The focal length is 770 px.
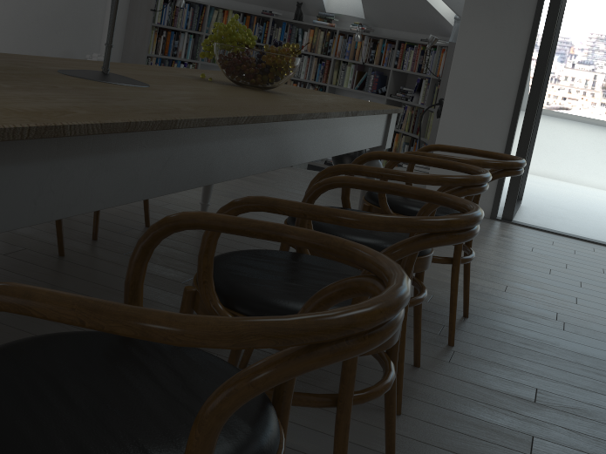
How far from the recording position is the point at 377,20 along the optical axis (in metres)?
10.3

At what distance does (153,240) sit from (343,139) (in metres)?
1.82

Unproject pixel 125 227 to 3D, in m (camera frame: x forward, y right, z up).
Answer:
(3.76, -0.85, 0.00)

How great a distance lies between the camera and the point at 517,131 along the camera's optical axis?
372 inches

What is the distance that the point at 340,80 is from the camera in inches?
413

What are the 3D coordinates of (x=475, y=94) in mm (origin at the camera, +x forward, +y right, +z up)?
(5732, 1300, 996)

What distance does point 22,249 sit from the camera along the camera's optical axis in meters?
3.16

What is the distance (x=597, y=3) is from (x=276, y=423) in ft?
73.0

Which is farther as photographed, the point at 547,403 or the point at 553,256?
the point at 553,256

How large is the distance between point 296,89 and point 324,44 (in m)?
7.08

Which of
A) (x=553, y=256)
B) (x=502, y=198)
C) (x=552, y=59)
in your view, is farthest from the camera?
(x=502, y=198)

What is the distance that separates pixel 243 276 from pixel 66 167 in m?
0.47

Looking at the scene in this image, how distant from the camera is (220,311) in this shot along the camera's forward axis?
1.56m

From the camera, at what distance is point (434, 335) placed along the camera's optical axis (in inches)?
120

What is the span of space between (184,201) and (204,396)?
3.48 metres

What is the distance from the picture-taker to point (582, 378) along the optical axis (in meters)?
2.87

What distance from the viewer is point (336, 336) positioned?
82 centimetres

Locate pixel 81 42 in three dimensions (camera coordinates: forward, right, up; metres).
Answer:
(8.93, -2.59, 2.16)

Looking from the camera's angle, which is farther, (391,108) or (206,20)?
(206,20)

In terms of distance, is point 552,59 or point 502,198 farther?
point 502,198

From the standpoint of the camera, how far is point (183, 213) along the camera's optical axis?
50.7 inches

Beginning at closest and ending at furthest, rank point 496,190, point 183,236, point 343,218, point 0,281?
point 343,218 → point 0,281 → point 183,236 → point 496,190

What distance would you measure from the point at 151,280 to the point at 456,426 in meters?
1.35
